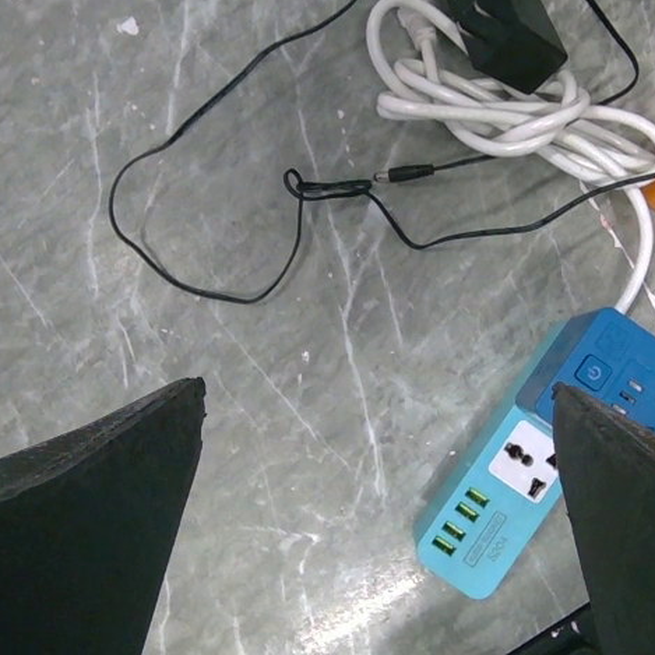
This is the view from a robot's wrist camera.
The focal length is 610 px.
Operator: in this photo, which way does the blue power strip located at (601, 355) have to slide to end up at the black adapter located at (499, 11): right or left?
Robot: Left
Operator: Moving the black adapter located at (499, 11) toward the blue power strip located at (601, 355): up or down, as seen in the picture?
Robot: Down
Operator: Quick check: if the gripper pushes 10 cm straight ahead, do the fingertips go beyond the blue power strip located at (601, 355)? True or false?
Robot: True
